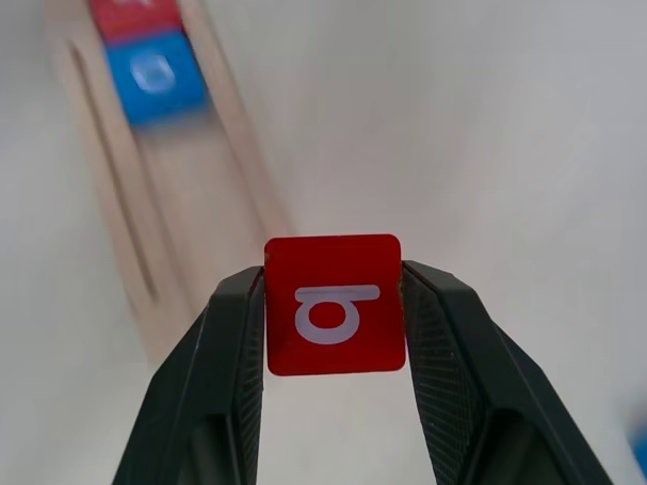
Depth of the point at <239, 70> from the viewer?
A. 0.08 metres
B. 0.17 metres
B. 0.17 metres
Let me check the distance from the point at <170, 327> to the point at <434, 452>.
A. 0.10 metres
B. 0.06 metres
A. 0.10 metres
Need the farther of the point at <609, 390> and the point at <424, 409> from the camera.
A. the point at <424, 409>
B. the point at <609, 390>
B. the point at <609, 390>
